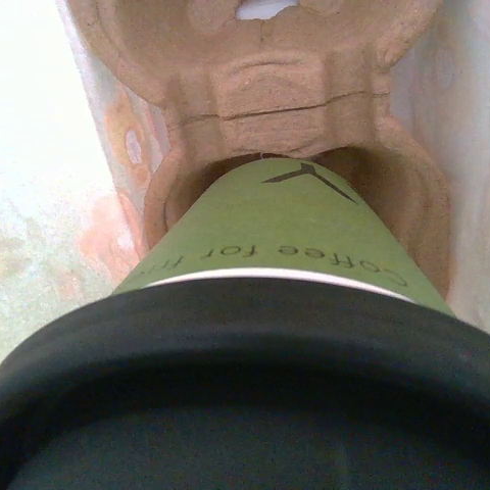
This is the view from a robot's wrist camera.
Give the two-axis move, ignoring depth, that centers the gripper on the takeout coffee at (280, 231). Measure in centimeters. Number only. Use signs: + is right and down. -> 0.4, -3.5
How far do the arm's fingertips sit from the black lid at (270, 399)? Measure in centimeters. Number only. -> 3.7
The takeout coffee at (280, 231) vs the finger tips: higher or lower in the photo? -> higher
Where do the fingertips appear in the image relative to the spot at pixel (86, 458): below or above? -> above
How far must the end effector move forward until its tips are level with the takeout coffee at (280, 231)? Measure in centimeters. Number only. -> 1.7
